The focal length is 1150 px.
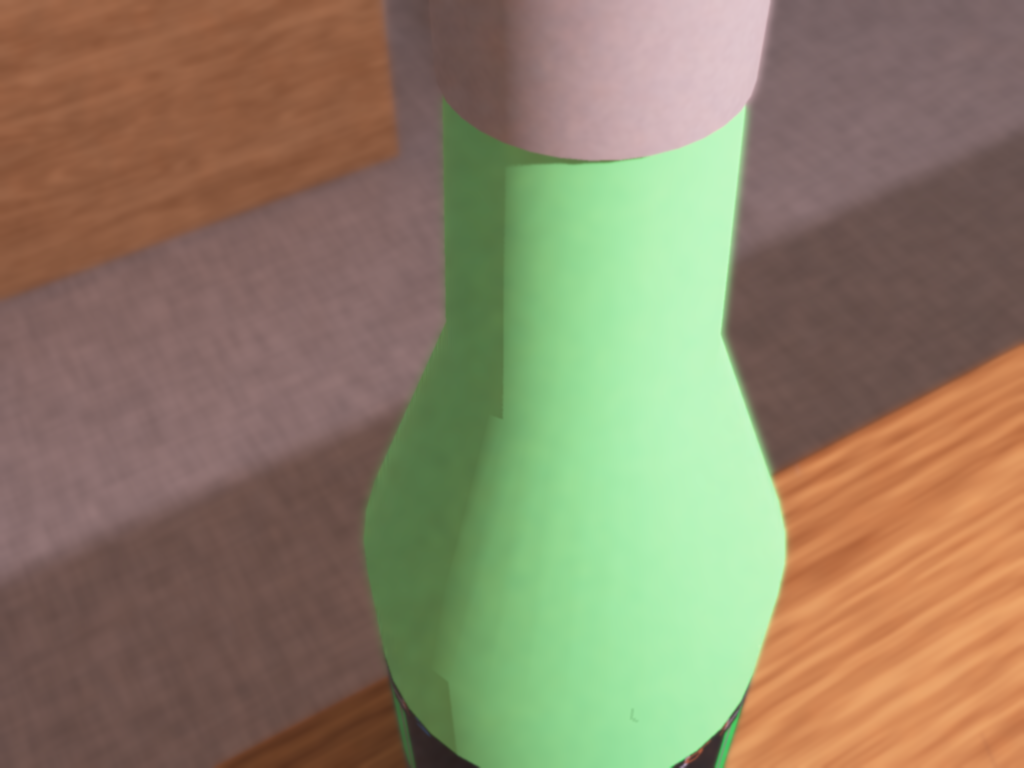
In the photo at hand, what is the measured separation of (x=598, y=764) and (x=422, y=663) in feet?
0.093

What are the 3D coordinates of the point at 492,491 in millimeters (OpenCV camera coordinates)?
(-2, 12, 131)

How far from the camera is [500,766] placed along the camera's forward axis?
0.161m

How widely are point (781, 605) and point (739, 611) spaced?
172 millimetres

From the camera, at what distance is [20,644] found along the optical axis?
987mm

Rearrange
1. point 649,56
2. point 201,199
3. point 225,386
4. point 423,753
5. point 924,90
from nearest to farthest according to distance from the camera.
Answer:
point 649,56, point 423,753, point 225,386, point 201,199, point 924,90

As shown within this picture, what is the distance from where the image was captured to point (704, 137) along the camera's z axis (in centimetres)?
9.8

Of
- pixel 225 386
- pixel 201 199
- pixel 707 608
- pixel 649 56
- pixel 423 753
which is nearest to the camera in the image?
pixel 649 56

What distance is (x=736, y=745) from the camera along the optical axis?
28.5cm

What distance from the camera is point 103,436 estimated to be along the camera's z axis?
113.5cm

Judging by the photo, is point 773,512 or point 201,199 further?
point 201,199

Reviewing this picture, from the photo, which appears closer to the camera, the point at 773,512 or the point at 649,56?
the point at 649,56

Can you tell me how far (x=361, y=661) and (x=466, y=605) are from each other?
86.5 centimetres

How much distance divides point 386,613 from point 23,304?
1224 millimetres

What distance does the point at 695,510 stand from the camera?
0.439 feet

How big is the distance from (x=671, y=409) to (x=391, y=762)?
189 mm

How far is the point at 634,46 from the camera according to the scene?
8.9 cm

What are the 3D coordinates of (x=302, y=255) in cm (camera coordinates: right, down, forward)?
(-23.8, -14.6, 130.3)

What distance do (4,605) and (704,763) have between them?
0.974 metres

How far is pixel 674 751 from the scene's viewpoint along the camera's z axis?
16.0 centimetres

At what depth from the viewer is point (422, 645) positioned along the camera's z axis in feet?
0.488

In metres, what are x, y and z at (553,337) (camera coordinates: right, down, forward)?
(0.004, -0.005, 0.114)
